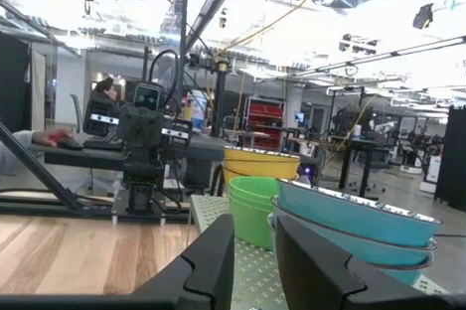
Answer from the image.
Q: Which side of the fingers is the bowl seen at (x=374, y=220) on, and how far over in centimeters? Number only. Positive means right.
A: +8.8
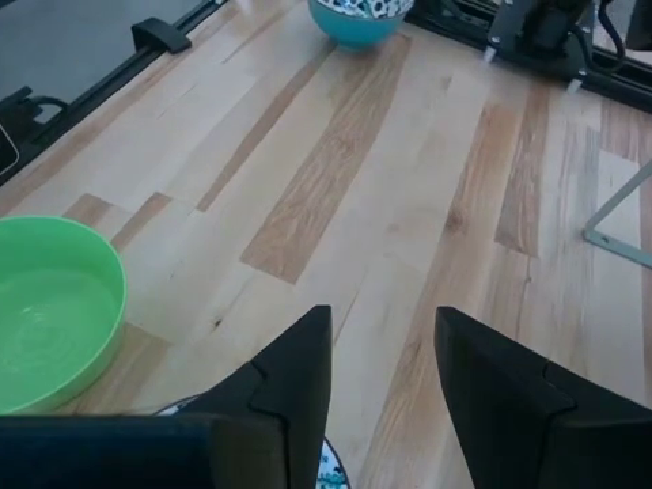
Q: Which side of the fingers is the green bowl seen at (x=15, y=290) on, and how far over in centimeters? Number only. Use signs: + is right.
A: -22.1
